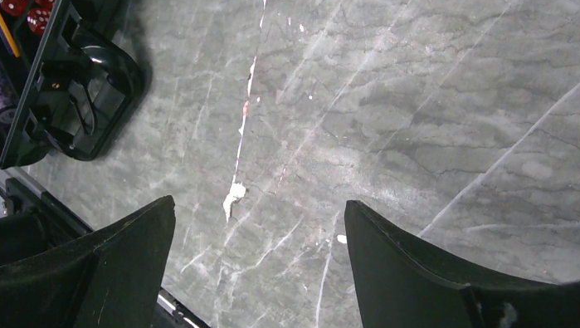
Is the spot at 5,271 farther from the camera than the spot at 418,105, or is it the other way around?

The spot at 418,105.

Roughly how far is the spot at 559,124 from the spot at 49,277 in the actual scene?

Approximately 17.4 centimetres.

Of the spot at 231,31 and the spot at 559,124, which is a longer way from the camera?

The spot at 231,31.

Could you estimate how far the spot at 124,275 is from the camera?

Approximately 9.7 centimetres.

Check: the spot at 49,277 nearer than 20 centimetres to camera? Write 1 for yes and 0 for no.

1

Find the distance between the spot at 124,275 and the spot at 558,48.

Approximately 17.1 centimetres.

